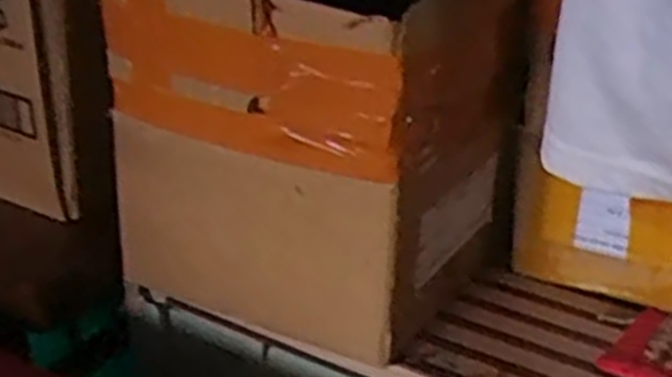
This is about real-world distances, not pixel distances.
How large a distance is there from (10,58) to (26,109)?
0.05m

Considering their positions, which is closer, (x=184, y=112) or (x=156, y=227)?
(x=184, y=112)

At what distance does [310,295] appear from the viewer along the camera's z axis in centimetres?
78.8

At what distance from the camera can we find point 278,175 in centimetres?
75.4

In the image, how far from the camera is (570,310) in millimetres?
892

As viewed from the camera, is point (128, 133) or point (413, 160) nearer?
point (413, 160)

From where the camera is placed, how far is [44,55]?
891 millimetres

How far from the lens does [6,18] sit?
0.92 metres

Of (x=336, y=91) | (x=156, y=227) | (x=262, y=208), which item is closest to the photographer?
(x=336, y=91)

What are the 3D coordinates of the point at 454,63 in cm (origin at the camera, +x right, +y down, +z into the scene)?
(9.4, -9.9, 75.3)

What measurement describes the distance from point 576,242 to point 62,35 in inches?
20.46

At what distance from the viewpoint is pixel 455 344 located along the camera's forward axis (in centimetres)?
84.2

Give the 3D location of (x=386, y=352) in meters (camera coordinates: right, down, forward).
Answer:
(0.043, 0.137, 0.791)

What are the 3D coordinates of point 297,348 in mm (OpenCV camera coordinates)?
(-34, 141, 841)

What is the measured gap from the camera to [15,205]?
0.98 meters

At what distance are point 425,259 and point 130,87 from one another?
0.29m

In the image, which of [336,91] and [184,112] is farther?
[184,112]

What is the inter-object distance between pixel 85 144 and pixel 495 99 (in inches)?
15.83

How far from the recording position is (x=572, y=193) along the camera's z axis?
35.97 inches

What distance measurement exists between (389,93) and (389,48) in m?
0.03

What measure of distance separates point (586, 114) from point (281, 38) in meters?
0.35

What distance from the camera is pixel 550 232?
0.92 m

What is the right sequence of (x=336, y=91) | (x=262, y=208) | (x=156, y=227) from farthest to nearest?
(x=156, y=227) > (x=262, y=208) > (x=336, y=91)
